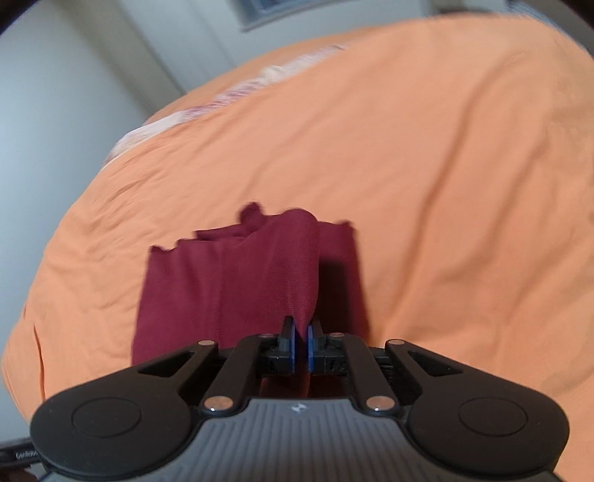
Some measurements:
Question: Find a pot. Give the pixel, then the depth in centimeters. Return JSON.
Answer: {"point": null, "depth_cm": null}

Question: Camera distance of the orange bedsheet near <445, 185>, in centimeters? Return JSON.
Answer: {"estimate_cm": 25.4}

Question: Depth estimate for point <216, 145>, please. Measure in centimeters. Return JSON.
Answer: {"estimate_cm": 49.8}

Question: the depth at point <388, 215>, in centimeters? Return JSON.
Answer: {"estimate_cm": 27.7}

